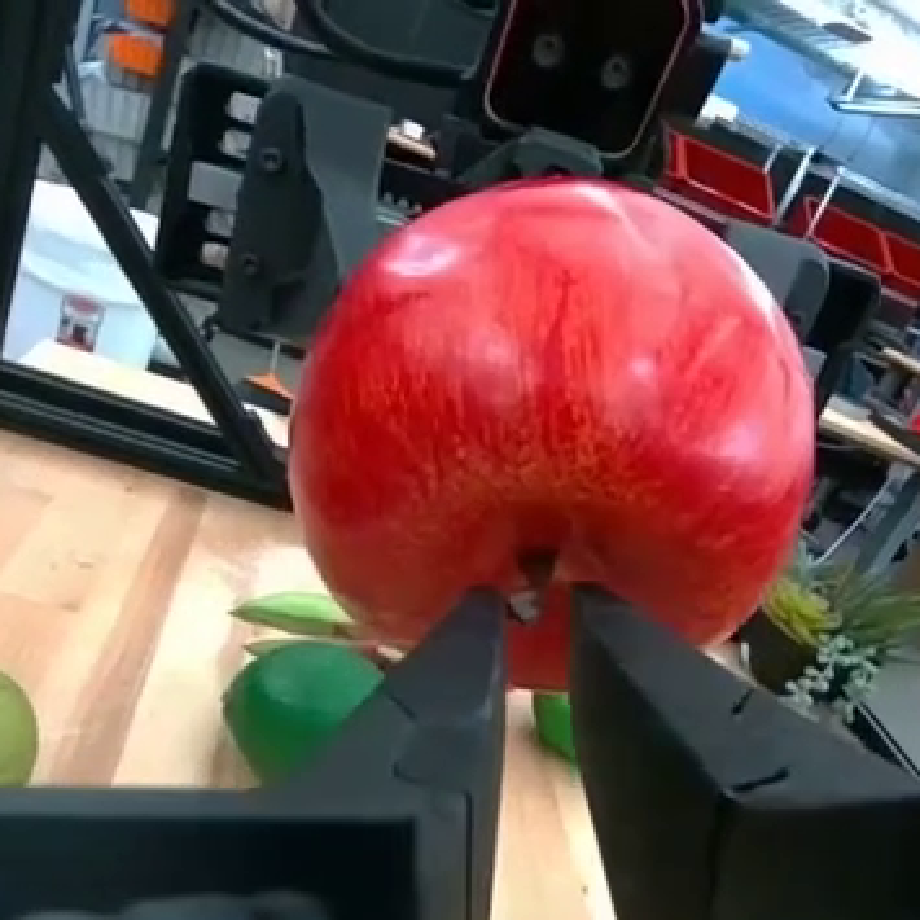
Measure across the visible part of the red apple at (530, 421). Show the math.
Real size ~ 7.4 cm
Opposite edges: (313, 343), (798, 518)
Size in pixels = sqrt((798 - 313)**2 + (518 - 343)**2) = 516 px
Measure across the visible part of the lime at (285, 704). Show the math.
Real size ~ 6.8 cm
Opposite edges: (240, 750), (345, 646)
Size in pixels = sqrt((345 - 240)**2 + (750 - 646)**2) = 148 px
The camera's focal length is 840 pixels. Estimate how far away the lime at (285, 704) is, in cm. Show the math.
Depth = focal length * real size / size in pixels = 840 * 6.8 / 148 = 38.6 cm
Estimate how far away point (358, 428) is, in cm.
11.5
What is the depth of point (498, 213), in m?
0.12
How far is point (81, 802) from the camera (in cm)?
3.5
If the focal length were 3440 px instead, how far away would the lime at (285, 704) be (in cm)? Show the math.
Depth = focal length * real size / size in pixels = 3440 * 6.8 / 148 = 158.1 cm
